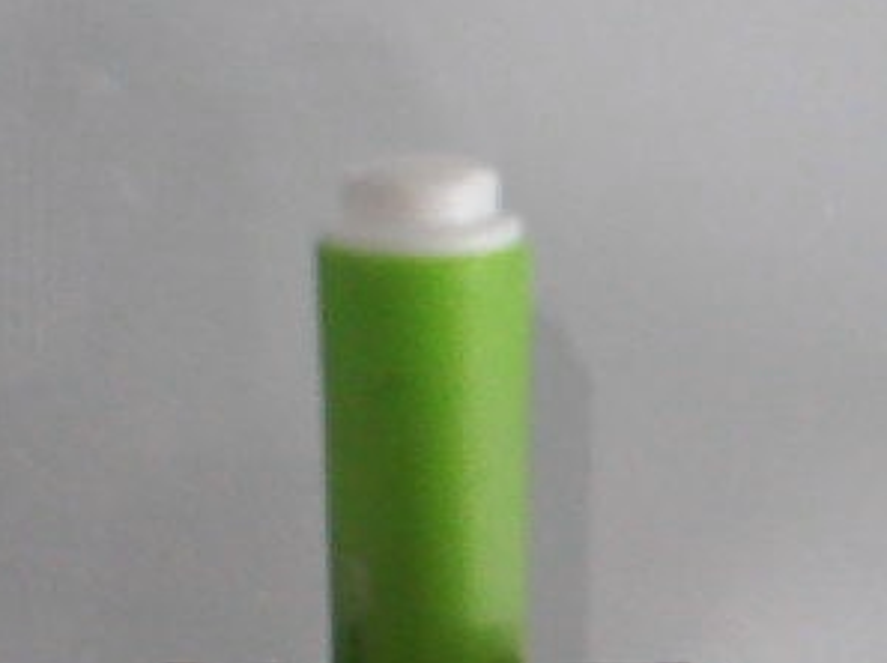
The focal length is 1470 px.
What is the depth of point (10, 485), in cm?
13.8
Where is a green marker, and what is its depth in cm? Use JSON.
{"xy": [428, 455], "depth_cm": 9.4}
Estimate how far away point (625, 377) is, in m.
0.140
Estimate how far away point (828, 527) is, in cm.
14.4
